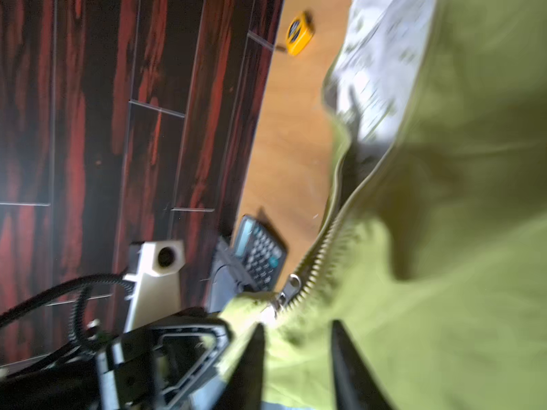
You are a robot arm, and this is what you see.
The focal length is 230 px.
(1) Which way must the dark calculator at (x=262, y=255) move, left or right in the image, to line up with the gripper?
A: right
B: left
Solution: A
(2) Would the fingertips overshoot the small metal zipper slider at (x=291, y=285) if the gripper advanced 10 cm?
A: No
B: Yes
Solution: B
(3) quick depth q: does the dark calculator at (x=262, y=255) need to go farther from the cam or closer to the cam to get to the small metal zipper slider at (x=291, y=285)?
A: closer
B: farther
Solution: A
